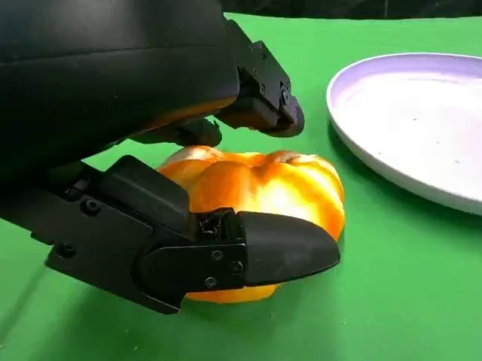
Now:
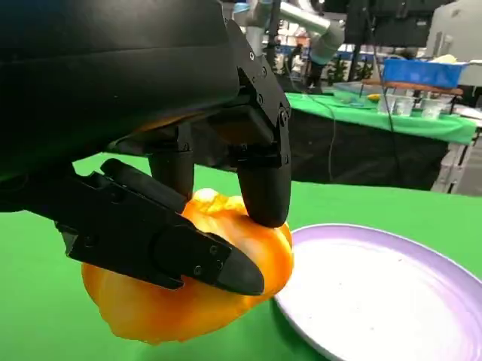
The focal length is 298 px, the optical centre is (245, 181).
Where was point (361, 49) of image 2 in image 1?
out of view
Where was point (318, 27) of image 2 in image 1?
out of view
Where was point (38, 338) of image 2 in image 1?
hidden
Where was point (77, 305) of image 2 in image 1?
[117, 151]
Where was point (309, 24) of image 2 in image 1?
out of view
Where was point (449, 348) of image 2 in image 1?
out of view
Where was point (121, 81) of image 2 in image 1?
on the gripper
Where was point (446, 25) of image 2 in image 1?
out of view
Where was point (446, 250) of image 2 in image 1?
out of view
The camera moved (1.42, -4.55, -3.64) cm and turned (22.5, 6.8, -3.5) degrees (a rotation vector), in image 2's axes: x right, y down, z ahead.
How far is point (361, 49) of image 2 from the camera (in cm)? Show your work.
Match in image 1: out of view, so can't triangulate
Depth ≈ 234.4 cm
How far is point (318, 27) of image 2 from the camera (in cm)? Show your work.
Match in image 1: out of view, so can't triangulate
Depth ≈ 141.7 cm
